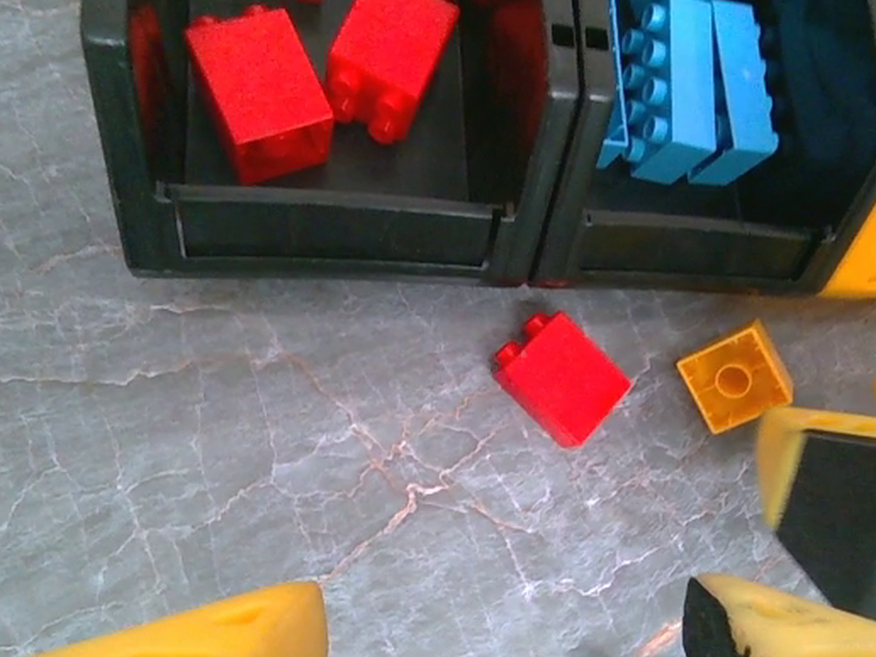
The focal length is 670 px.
To stop the blue lego brick at (x=747, y=140) from being pushed sideways into the red lego at (x=562, y=381), which side of the blue lego brick at (x=747, y=140) should a stopper go on, right or left, as the camera sees it?

left

If a sideways scanning beam hits the red lego at (x=562, y=381) after the blue lego brick at (x=747, y=140), is it travelling toward the right or left?

left

With image rows numbered from the top starting at zero, is the row number of the blue lego brick at (x=747, y=140) larger than that of the red lego at (x=562, y=381)?

no

Zoomed in at the top of this image and scrolling down, which of the red lego at (x=562, y=381) or the blue lego brick at (x=747, y=140) comes into view first?

the blue lego brick

